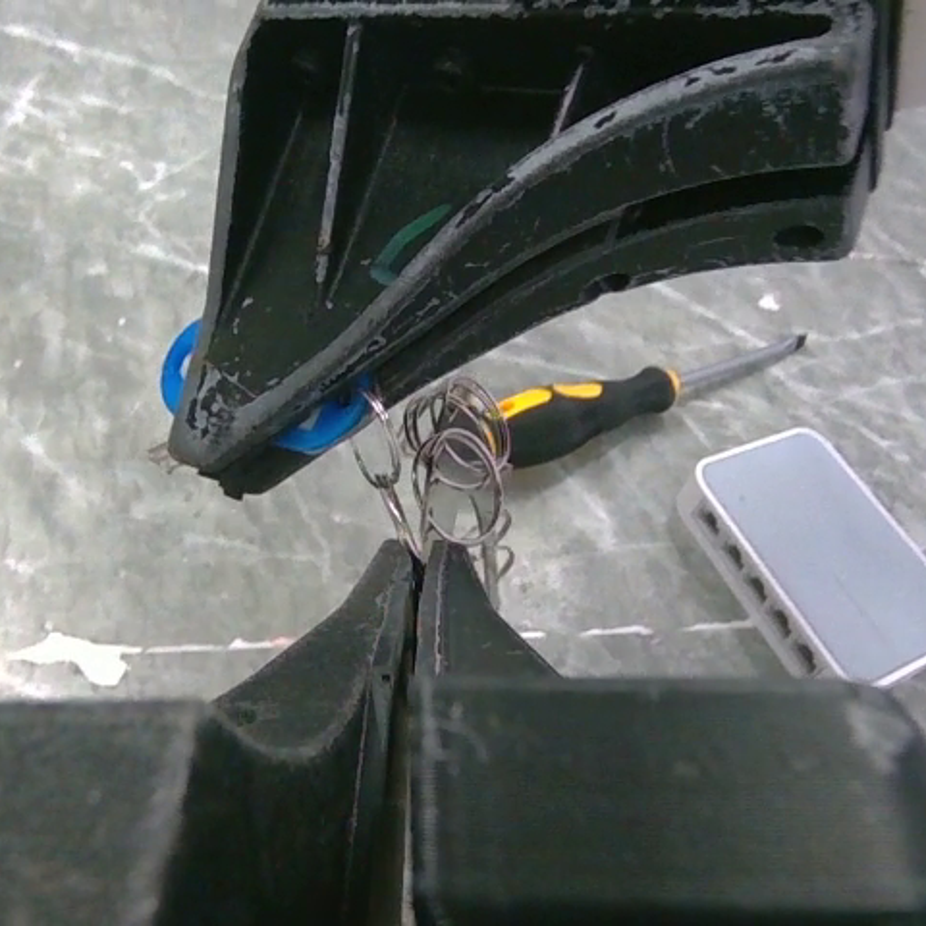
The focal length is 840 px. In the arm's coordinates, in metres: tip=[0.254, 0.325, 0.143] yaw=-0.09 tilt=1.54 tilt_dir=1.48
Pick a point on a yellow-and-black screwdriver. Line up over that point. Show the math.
Yellow-and-black screwdriver: at (562, 413)
Spot straight below the gripper: (361, 793)
Error right in the picture ≈ 0.064 m
Error up in the picture ≈ 0.138 m
Picture right, in the arm's axes = (cos(yaw), sin(yaw)) = (cos(-0.09), sin(-0.09)) = (0.996, -0.090)
Picture up, in the arm's axes = (-sin(yaw), cos(yaw)) = (0.090, 0.996)
Move = error right × picture right + error up × picture up = 0.064 × (0.996, -0.090) + 0.138 × (0.090, 0.996) = (0.076, 0.132) m
Goal = tip + move = (0.254, 0.325) + (0.076, 0.132) = (0.330, 0.457) m
Distance to move = √(0.076² + 0.132²) = 0.152 m
Lined up before the move (within 0.02 m)? 0.152 ≥ 0.02, so no
